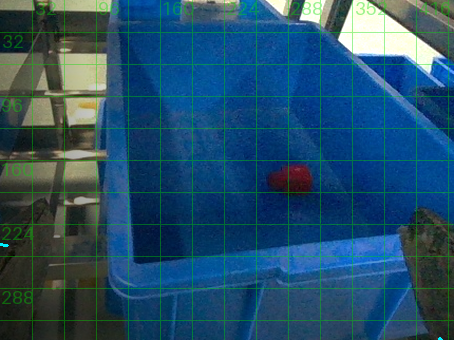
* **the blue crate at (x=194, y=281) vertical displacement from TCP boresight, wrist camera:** down 164 mm
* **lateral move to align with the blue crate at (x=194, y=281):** left 7 mm
